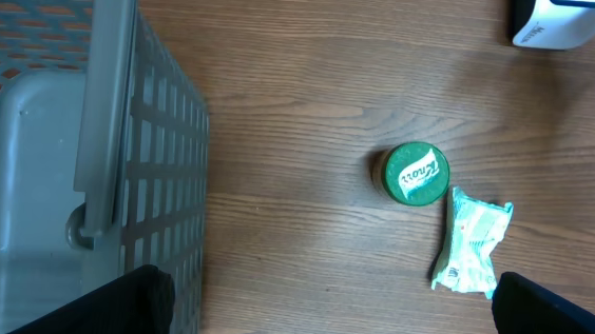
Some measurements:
Q: How far is the green-lidded jar near column 410, row 170 from where the fingertips are, in inches? A rough figure will do.
A: 10
Q: The grey basket near column 99, row 116: does the gripper go up or down in its camera picture to point straight at it?
A: up
Q: Relative to my fingertips, how far to the side is the grey basket near column 99, row 116, in inches? A rough figure will do. Count right as positive.
A: -4
Q: Along the gripper's pointing direction, would the grey basket near column 99, row 116 lie beyond a 2 in advance?
A: Yes.
